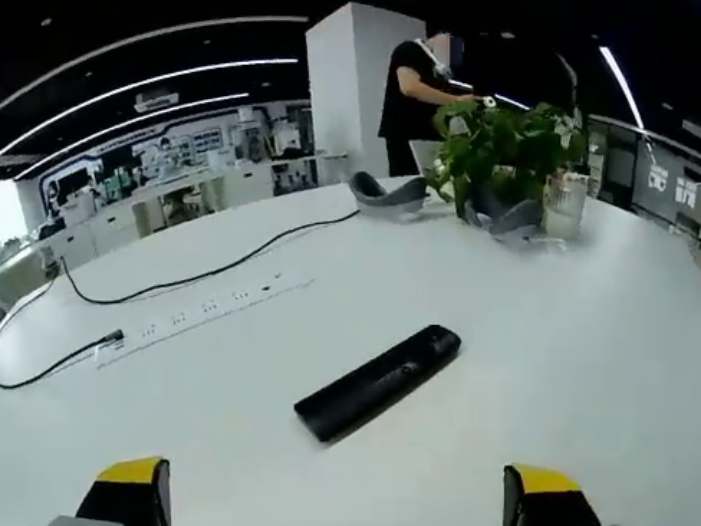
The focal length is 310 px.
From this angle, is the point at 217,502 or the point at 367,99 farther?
the point at 367,99

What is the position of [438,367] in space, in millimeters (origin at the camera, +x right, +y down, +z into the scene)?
(75, 85, 236)

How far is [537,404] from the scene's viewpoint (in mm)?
188

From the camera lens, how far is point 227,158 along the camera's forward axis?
2.807 m

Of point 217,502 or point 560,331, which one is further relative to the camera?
point 560,331

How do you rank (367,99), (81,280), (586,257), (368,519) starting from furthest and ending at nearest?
(367,99), (81,280), (586,257), (368,519)

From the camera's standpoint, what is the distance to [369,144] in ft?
9.329

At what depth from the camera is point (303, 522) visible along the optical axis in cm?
12.4

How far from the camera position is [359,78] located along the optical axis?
2.549m

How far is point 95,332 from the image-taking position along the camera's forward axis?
1.019 feet

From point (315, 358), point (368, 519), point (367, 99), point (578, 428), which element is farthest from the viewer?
point (367, 99)

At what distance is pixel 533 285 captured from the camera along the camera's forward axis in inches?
13.98

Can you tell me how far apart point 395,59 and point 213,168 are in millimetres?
1818

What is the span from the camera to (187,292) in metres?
0.391

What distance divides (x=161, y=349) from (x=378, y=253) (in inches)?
12.81

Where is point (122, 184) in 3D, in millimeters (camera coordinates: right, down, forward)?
(-3483, -1402, 3659)

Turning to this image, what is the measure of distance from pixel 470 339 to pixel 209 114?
5399 mm

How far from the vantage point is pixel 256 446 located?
0.174m

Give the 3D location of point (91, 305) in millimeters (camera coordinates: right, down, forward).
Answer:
(-458, 51, 389)

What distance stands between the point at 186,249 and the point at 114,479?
23.07 inches

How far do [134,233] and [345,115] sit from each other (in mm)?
2253

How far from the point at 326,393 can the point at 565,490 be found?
0.174m

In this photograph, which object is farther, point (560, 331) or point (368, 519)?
point (560, 331)
